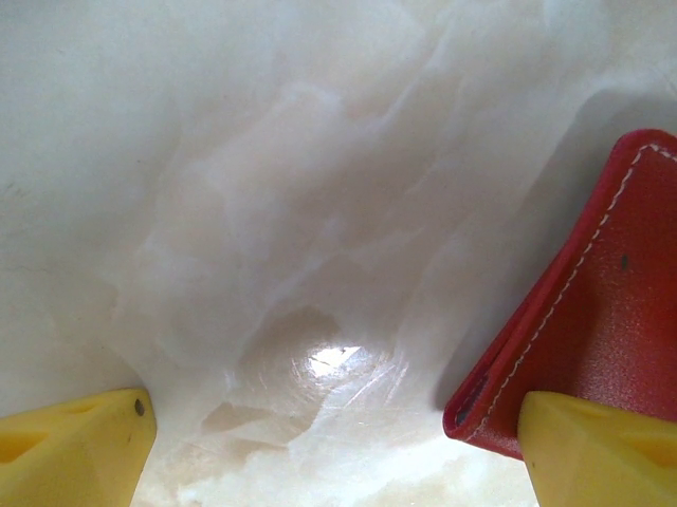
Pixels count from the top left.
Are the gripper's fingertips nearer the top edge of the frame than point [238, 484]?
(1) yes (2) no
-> 1
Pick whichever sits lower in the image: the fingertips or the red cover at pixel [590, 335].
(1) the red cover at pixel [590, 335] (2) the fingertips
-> 2
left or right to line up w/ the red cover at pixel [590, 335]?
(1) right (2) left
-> 1
